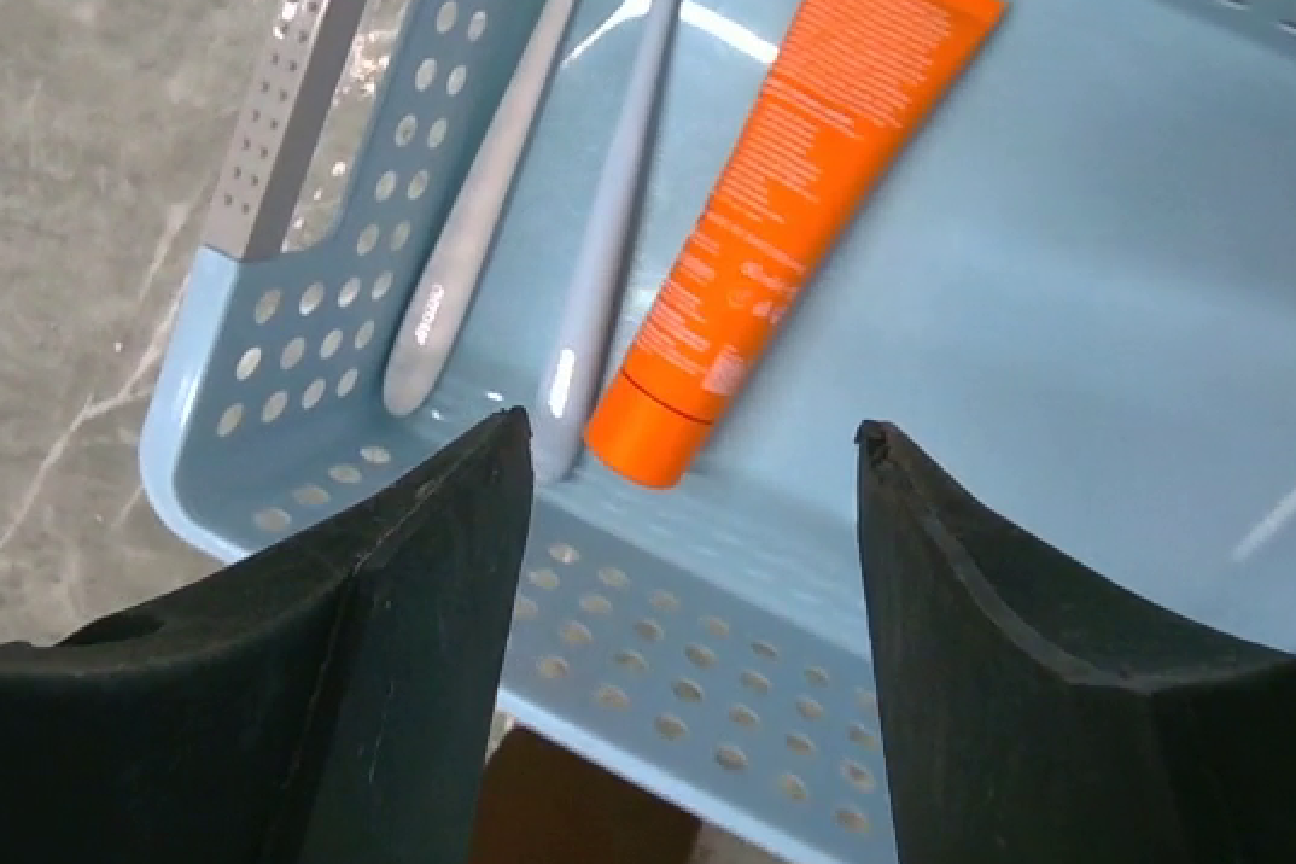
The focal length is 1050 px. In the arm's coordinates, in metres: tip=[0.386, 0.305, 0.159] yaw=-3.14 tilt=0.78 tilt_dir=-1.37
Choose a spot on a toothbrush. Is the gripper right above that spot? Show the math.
Toothbrush: pixel (570, 382)
Spot straight below the gripper: (809, 323)
Gap right in the picture ≈ -0.065 m
Gap up in the picture ≈ -0.018 m
Picture right, in the arm's axes = (cos(yaw), sin(yaw)) = (cos(-3.14), sin(-3.14)) = (-1.000, -0.002)
Picture up, in the arm's axes = (-sin(yaw), cos(yaw)) = (0.002, -1.000)
Move = gap right × picture right + gap up × picture up = -0.065 × (-1.000, -0.002) + (-0.018) × (0.002, -1.000) = (0.065, 0.018) m
Target = tip + move = (0.386, 0.305) + (0.065, 0.018) = (0.451, 0.323) m
Length of the move = √(0.065² + 0.018²) = 0.067 m
Lined up (within 0.02 m)? 0.067 ≥ 0.02, so no
